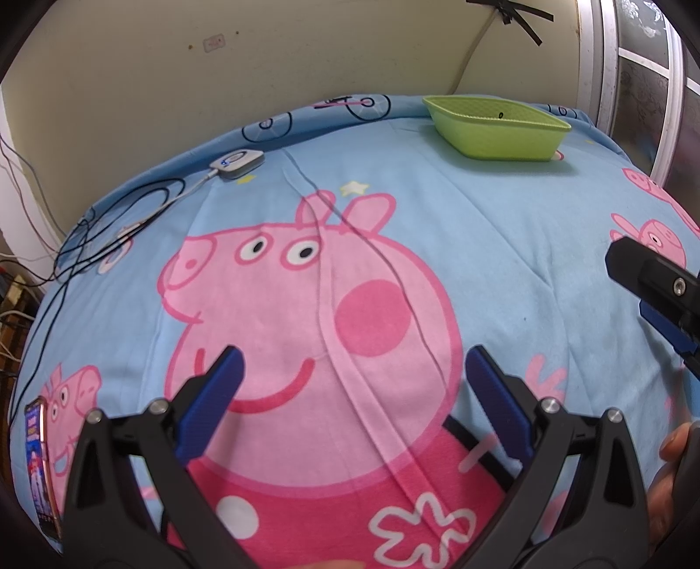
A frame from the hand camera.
[request] Range to the cartoon bedsheet at pixel 503,245, in mm?
[reply] 167mm.
[request] Camera-to-point 203,424 range, in mm?
[reply] 69mm.
[request] From this vantage point, how far off is point 169,187, in mm?
[reply] 353mm.
[request] So which is further, point 294,469 or point 421,285?
[reply] Point 421,285.
[request] how far apart point 421,285 and the cartoon bedsheet at pixel 503,245
(in mm)
[reply] 71mm.
[request] For the log: distance between point 400,99 and point 203,424, in mm?
[reply] 450mm.
